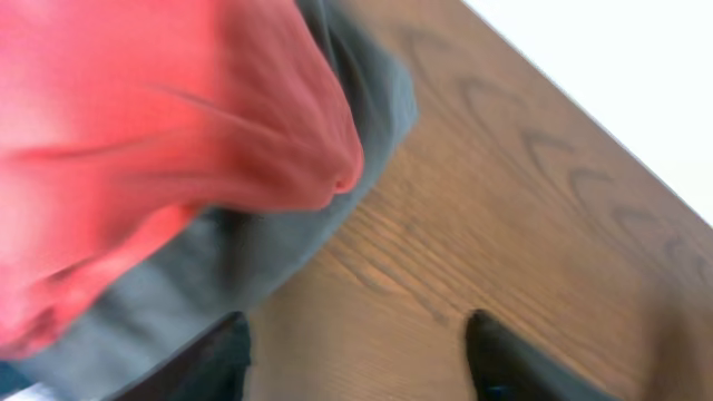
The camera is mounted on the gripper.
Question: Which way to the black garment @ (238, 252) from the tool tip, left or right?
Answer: Left.

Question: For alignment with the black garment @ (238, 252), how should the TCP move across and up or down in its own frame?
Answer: Left 6.6 cm / down 4.1 cm.

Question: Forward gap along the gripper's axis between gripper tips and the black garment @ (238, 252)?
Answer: 9.6 cm.

